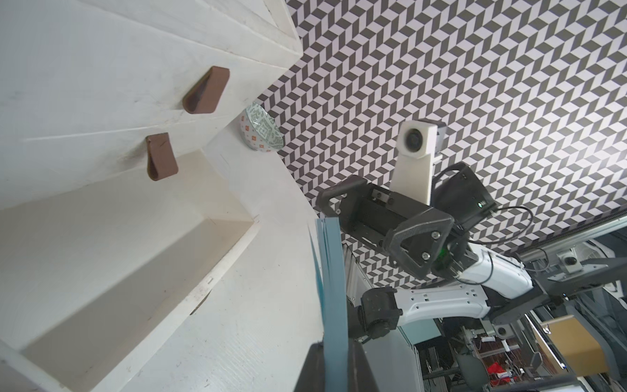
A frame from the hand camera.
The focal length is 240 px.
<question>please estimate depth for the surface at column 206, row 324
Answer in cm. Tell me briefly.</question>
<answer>The surface at column 206, row 324 appears at a camera distance of 30.3 centimetres.</answer>
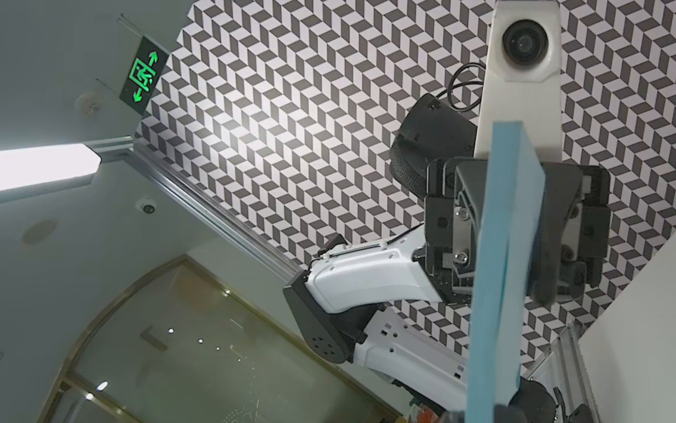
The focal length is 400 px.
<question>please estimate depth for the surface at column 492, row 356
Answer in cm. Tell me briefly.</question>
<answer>The surface at column 492, row 356 appears at a camera distance of 8.0 centimetres.</answer>
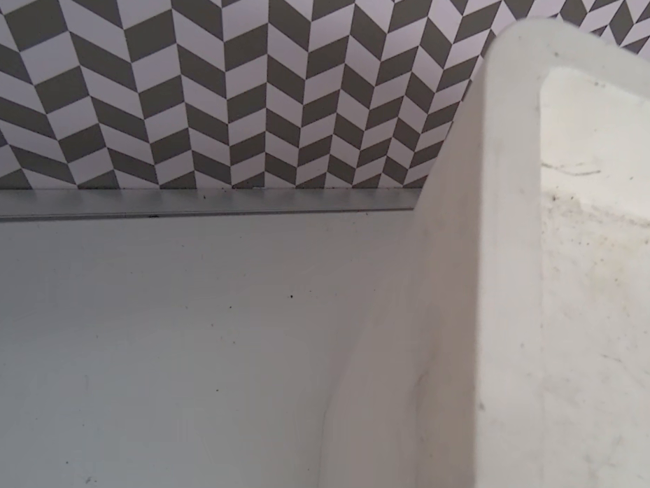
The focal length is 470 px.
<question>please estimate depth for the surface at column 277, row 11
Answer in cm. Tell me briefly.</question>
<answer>The surface at column 277, row 11 appears at a camera distance of 33.4 centimetres.</answer>
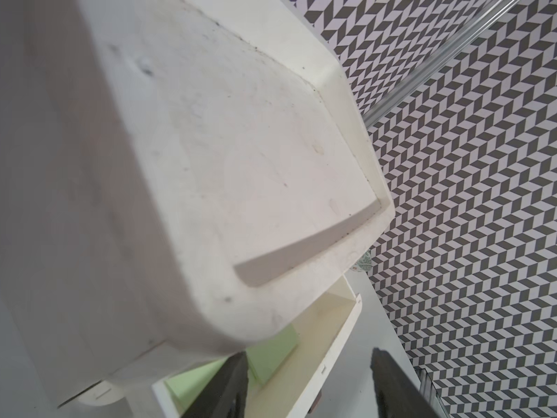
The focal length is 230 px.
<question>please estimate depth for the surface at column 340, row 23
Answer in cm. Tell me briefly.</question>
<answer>The surface at column 340, row 23 appears at a camera distance of 41.3 centimetres.</answer>
